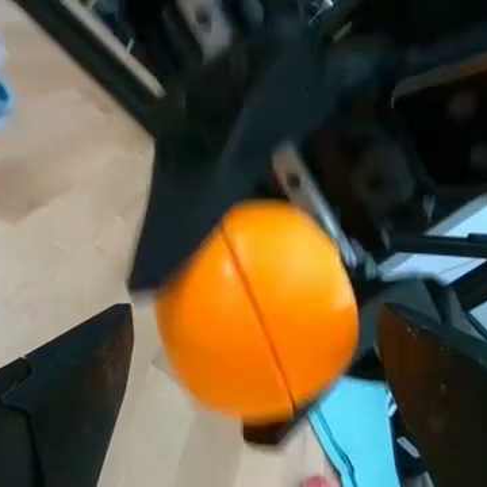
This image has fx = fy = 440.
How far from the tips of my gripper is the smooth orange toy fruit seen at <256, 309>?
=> 9 mm.
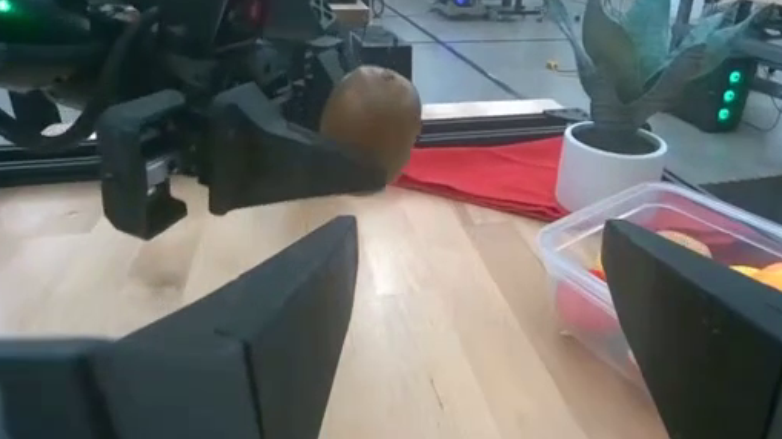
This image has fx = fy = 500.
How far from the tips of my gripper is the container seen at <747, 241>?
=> 354 mm.
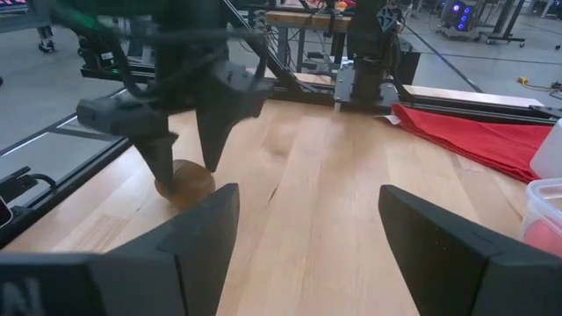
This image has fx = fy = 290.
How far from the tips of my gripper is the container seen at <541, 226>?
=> 277 mm.
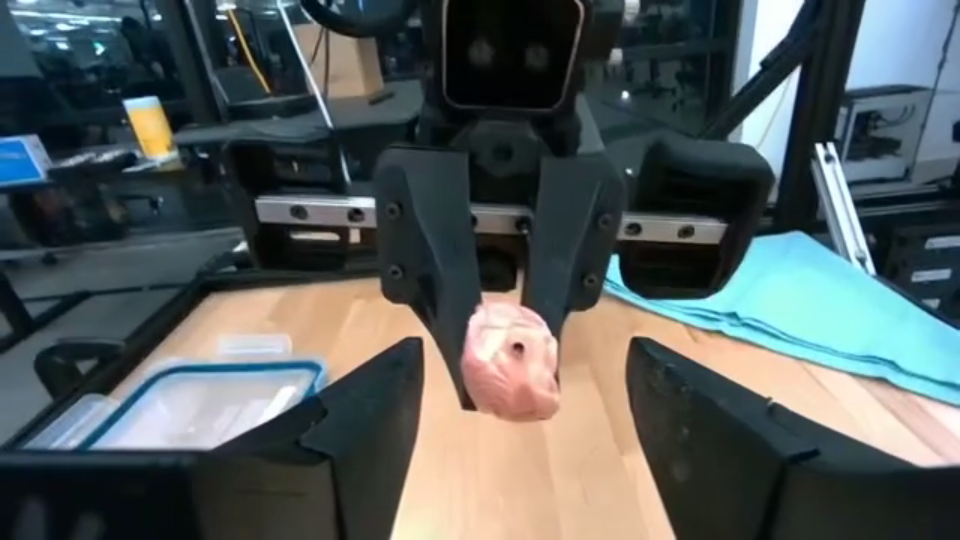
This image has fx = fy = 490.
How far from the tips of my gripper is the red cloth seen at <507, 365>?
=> 6 mm.
